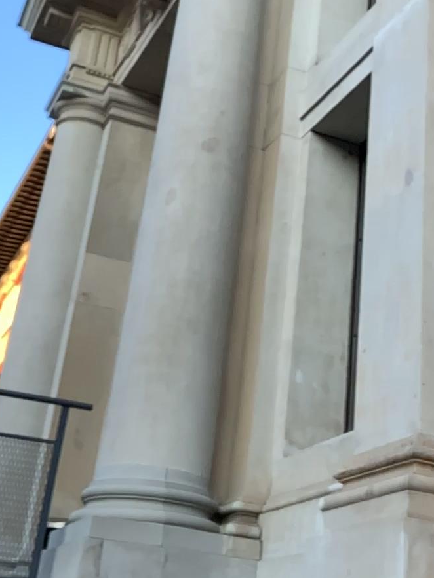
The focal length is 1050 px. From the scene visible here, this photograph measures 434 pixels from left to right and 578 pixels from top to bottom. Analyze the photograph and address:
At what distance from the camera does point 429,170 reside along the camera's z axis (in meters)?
4.71

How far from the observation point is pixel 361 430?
4.60 m

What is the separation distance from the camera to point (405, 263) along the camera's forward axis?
4.61 metres

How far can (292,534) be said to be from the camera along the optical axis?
16.1 feet
